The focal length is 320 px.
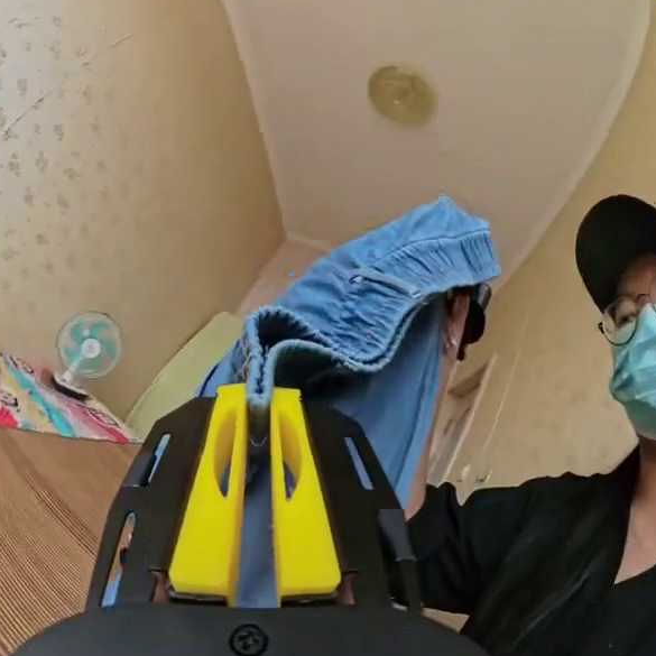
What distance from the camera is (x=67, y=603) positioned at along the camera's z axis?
0.237 metres

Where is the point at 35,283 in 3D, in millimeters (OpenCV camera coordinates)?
(-1315, -289, 1064)

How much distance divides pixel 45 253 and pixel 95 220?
31.5 cm

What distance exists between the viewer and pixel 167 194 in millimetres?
1674

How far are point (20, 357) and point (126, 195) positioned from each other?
3.270ft

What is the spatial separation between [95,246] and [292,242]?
200.7 cm

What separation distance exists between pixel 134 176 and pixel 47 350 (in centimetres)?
102.9

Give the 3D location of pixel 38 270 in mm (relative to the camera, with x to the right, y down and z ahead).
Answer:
(-1292, -345, 1067)

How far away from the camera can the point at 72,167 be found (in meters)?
1.073

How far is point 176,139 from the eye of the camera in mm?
1575

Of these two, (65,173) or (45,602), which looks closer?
(45,602)

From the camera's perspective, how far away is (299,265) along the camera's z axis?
9.809 feet

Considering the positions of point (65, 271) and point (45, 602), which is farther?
point (65, 271)

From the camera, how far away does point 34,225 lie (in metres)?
0.989

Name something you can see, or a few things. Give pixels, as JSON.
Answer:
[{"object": "blue jeans", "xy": [382, 294]}]

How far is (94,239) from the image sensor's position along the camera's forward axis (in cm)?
132.2

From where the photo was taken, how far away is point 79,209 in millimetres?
1183
